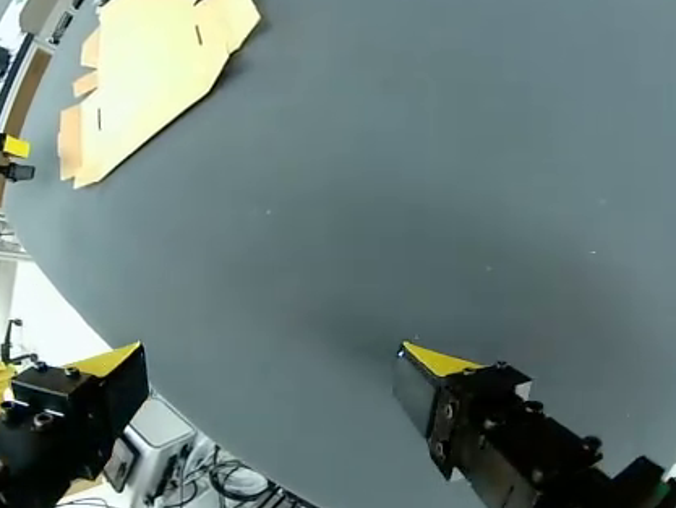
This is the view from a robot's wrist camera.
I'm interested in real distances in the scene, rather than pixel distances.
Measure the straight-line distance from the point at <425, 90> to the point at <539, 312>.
7.3 inches
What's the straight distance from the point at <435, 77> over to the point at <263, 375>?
10.9 inches
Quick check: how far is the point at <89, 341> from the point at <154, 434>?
34.4 inches
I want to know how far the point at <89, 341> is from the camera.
55.1 inches
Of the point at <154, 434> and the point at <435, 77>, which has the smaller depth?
the point at <435, 77>
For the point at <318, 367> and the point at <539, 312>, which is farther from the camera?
the point at <318, 367>
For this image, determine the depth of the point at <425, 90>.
9.5 inches
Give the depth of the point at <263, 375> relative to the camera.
10.4 inches
